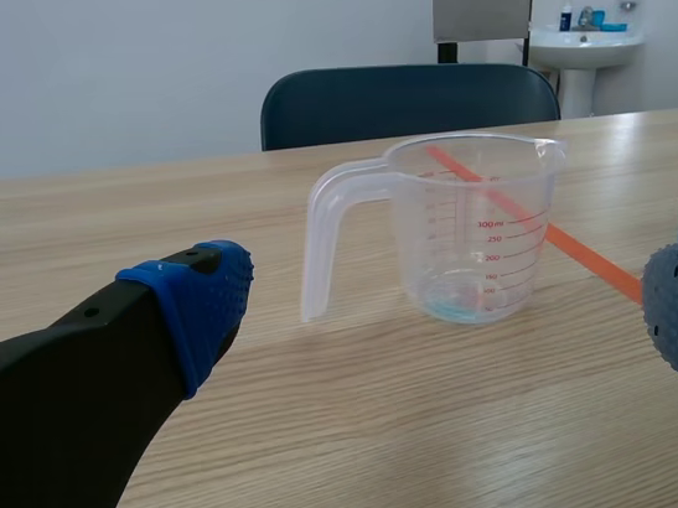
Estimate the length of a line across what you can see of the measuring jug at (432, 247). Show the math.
Physical size ≈ 10.6 cm
Edge pixels: (431, 314), (434, 136)
Apparent size = √((434 − 431)² + (314 − 136)²) = 178 px
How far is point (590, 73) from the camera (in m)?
1.842
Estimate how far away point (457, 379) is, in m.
0.233
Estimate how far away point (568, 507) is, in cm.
17.3
